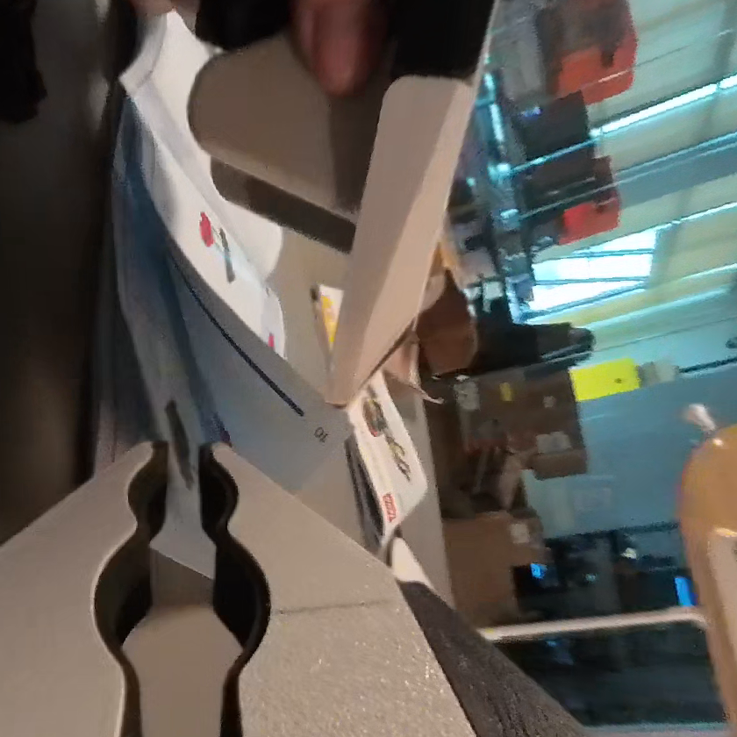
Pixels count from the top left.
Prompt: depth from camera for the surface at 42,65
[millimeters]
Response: 181

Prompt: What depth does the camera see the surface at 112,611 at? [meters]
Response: 0.087

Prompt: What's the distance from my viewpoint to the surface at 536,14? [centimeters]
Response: 379.5

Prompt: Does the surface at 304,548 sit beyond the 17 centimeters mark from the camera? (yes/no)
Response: no

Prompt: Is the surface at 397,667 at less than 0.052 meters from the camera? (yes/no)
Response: no

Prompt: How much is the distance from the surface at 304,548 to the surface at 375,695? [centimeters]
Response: 2.8

